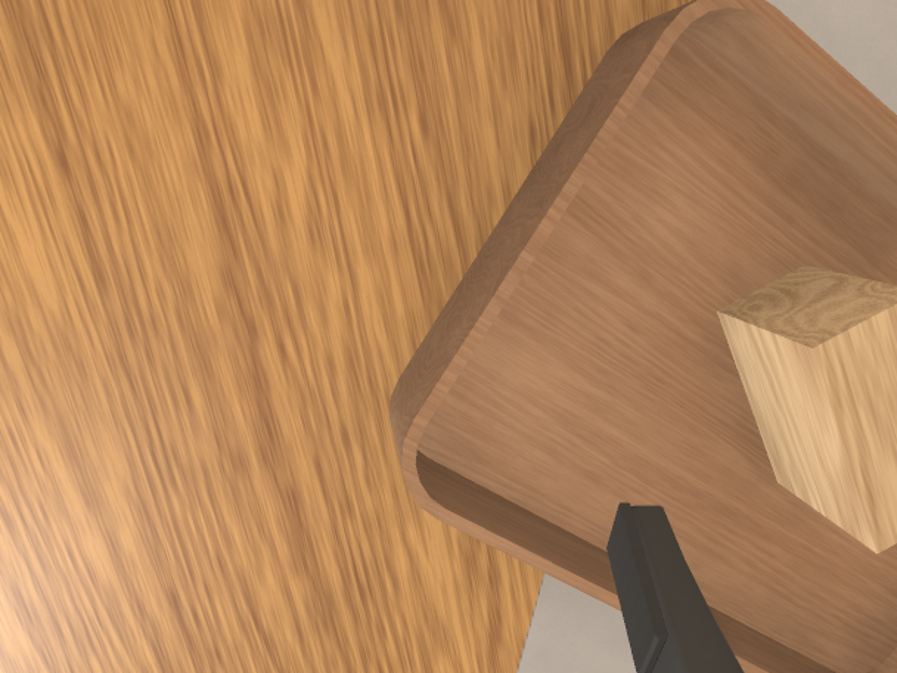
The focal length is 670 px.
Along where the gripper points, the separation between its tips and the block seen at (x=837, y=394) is 7.0 cm.
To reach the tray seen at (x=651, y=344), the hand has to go right.
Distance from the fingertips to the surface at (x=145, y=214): 13.1 cm.
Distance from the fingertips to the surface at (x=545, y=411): 14.0 cm.
